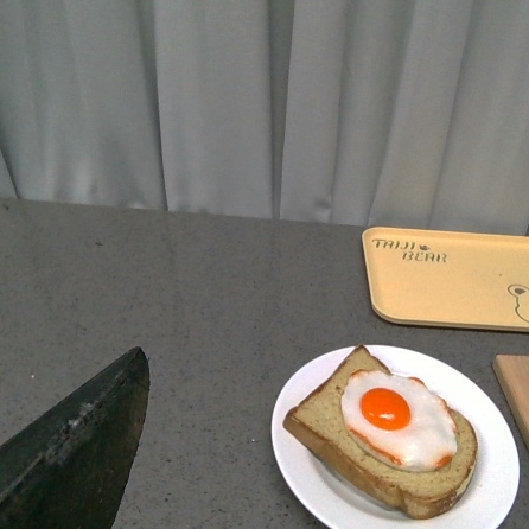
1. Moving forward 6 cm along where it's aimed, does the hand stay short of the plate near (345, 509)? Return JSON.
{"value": true}
